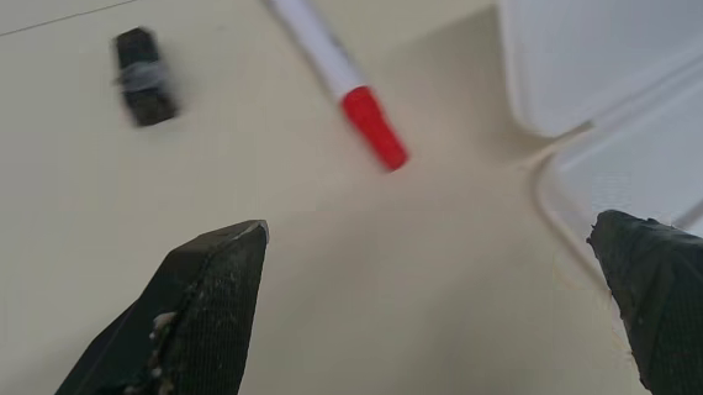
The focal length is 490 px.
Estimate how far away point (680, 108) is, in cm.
21.2
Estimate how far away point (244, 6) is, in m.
0.229
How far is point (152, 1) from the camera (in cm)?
22.3
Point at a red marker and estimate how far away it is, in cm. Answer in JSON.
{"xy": [322, 53], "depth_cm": 20.5}
